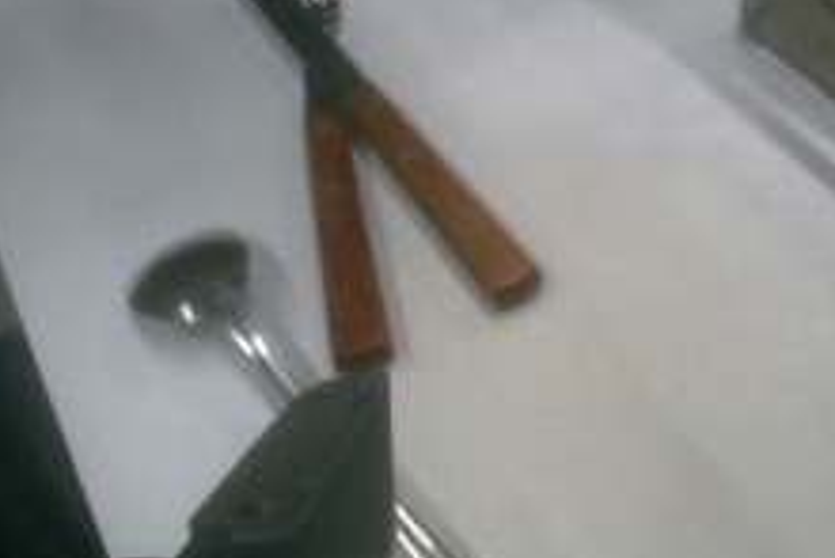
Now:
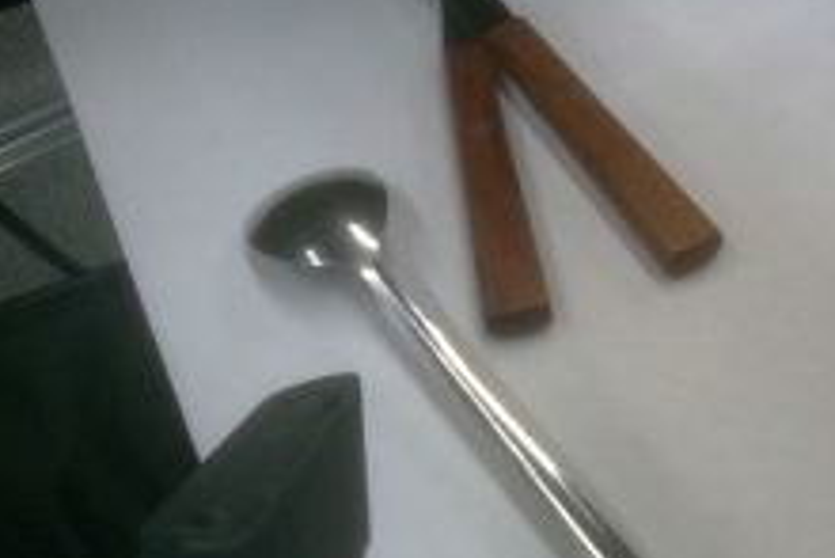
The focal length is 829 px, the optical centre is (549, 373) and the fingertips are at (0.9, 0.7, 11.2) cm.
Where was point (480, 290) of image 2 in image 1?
[331, 334]
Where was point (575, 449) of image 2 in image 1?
[413, 470]
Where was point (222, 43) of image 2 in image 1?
[106, 118]
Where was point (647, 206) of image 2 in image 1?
[475, 249]
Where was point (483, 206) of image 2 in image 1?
[335, 259]
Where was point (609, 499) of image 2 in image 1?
[442, 511]
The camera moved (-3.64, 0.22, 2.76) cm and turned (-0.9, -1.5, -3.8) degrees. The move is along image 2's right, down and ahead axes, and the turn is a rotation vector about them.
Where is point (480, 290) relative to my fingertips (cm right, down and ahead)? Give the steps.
Match in image 1: (331, 334)
Lens distortion: small
With the camera's turn undone = (331, 334) rotated by (0.9, 1.5, 3.8) degrees = (357, 308)
Parallax in x = 357 − 480 = -123 px
Pixels from centre = 357 − 549 = -192 px
Depth = (focal length × move right − pixels from centre × move ahead) ÷ parallax = (829 × (-3.64) − (-192) × 2.76) ÷ (-123) = (-3017.56 − (-529.92)) ÷ (-123) = -2487.64 ÷ (-123) = 20.2 cm
Right of the camera = (x − centre x) × depth ÷ focal length = (480 − 549) × 20.2 ÷ 829 = -1.7 cm
Down from the camera = (y − centre y) × depth ÷ focal length = (290 − 373) × 20.2 ÷ 829 = -2.0 cm
From the fingertips = (right, down, depth) − fingertips = (-1.7, -2.0, 20.2) − (0.9, 0.7, 11.2) = (-2.6, -2.7, 9.0) cm
Would closing now pinch that exact spot? no
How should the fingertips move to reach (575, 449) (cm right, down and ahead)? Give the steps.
Match in image 1: (413, 470)
Lens distortion: small
With the camera's turn undone = (413, 470) rotated by (0.9, 1.5, 3.8) degrees = (430, 448)
Parallax in x = 430 − 575 = -145 px
Pixels from centre = 430 − 549 = -119 px
Depth = (focal length × move right − pixels from centre × move ahead) ÷ parallax = (829 × (-3.64) − (-119) × 2.76) ÷ (-145) = (-3017.56 − (-328.44)) ÷ (-145) = -2689.12 ÷ (-145) = 18.5 cm
Right of the camera = (x − centre x) × depth ÷ focal length = (575 − 549) × 18.5 ÷ 829 = 0.6 cm
Down from the camera = (y − centre y) × depth ÷ focal length = (449 − 373) × 18.5 ÷ 829 = 1.7 cm
From the fingertips = (right, down, depth) − fingertips = (0.6, 1.7, 18.5) − (0.9, 0.7, 11.2) = (-0.3, 1.0, 7.3) cm
Would closing now pinch that exact spot? no
